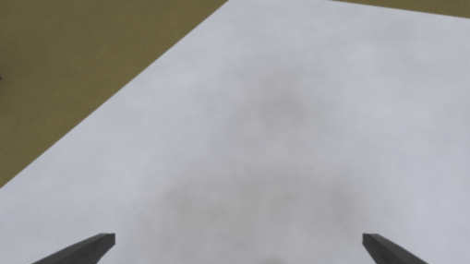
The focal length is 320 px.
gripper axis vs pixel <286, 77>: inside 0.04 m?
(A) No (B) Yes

A

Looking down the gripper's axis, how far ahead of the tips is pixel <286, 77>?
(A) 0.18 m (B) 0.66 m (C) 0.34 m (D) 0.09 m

A

